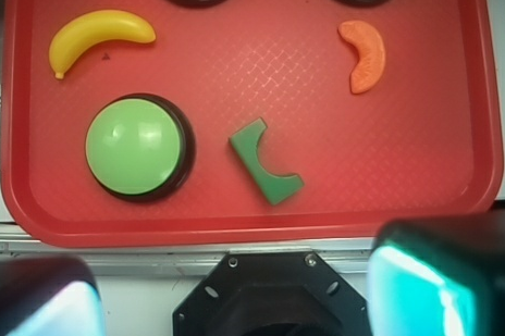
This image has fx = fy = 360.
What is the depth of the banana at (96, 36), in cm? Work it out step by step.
True span ≈ 7.9 cm
Opposite edges: (49, 56), (143, 18)
Span in the image = √((143 − 49)² + (56 − 18)²) = 101 px
Depth = focal length × true span / span in the image = 360 × 7.9 / 101 = 28.2 cm
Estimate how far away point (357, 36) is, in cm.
29.4
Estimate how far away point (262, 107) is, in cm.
29.4
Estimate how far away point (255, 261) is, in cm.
27.3
